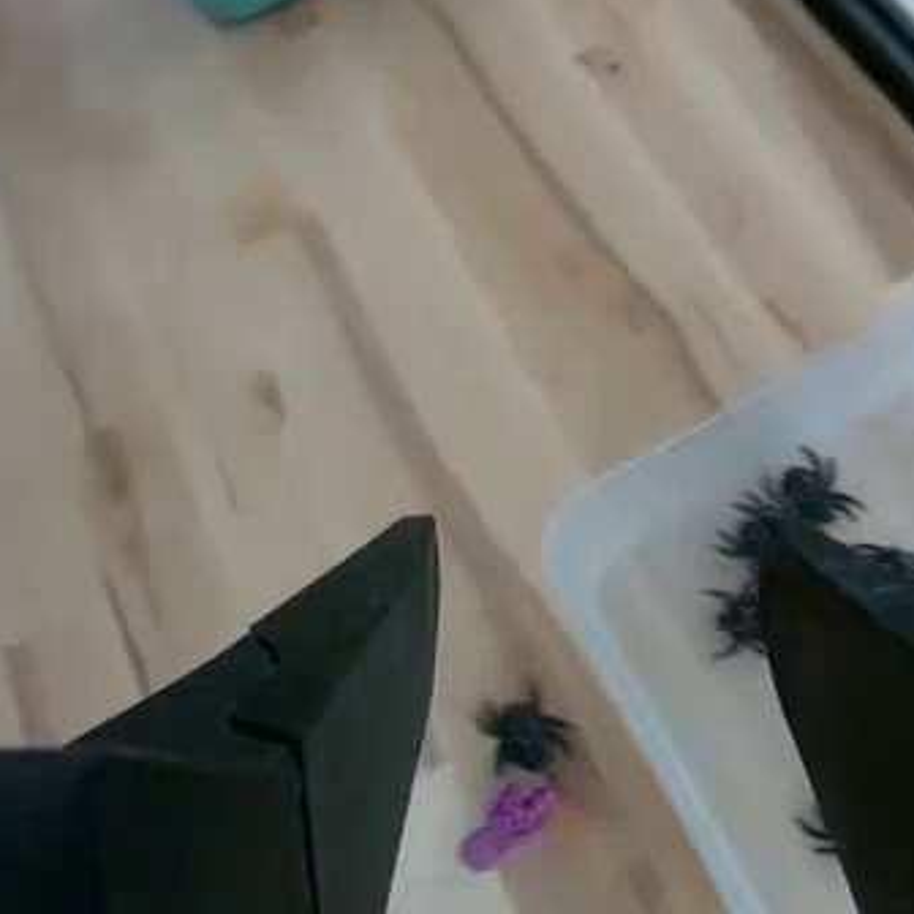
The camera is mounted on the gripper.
how far sideways is the small black spider near (803, 493) from the tool tip
(in centimetres) Round it. Answer: Right: 8 cm.
Relative to the hand, does the black plastic spider near (531, 735) fall on the left or right? Answer: Left.
Up or down in my own frame, to aim at the black plastic spider near (531, 735)? Answer: Down.
Compute the depth of the small black spider near (803, 493) in camera coordinates. (in centimetres) Round it. Answer: ~30 cm.
